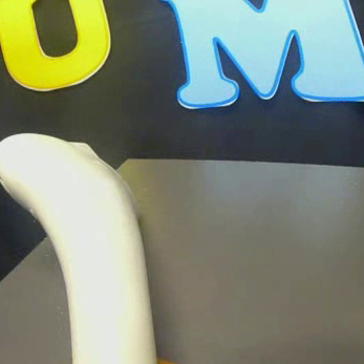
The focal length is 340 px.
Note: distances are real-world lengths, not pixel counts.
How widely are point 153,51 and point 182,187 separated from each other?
1.264ft

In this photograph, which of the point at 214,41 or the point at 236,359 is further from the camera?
the point at 214,41

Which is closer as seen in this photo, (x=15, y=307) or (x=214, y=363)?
(x=214, y=363)

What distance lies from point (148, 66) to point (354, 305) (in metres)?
0.559

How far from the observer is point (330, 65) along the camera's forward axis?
0.487 meters

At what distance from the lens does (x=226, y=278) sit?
0.204m

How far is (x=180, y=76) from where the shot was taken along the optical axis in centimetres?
58.6

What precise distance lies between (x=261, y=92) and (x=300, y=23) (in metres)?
0.156

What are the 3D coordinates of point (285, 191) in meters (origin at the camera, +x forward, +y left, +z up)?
(0.287, -0.090, -0.007)

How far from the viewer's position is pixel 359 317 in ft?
0.519

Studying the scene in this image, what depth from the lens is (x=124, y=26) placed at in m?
0.580

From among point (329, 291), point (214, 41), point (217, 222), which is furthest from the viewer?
point (214, 41)

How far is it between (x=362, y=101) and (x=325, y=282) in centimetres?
42.4

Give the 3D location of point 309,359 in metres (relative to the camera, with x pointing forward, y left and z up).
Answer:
(0.141, -0.068, -0.096)

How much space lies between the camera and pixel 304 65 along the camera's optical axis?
1.648 feet

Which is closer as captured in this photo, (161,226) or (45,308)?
(45,308)

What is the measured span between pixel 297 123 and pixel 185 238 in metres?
0.385

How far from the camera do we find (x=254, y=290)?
0.192m

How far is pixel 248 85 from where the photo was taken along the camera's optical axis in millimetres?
551

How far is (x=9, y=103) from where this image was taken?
72.2 centimetres

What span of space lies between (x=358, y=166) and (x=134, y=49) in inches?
17.78

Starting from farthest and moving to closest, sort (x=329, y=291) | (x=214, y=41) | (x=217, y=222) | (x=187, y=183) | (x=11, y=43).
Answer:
1. (x=11, y=43)
2. (x=214, y=41)
3. (x=187, y=183)
4. (x=217, y=222)
5. (x=329, y=291)

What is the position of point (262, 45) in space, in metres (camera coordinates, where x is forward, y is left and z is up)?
(0.515, -0.140, 0.256)
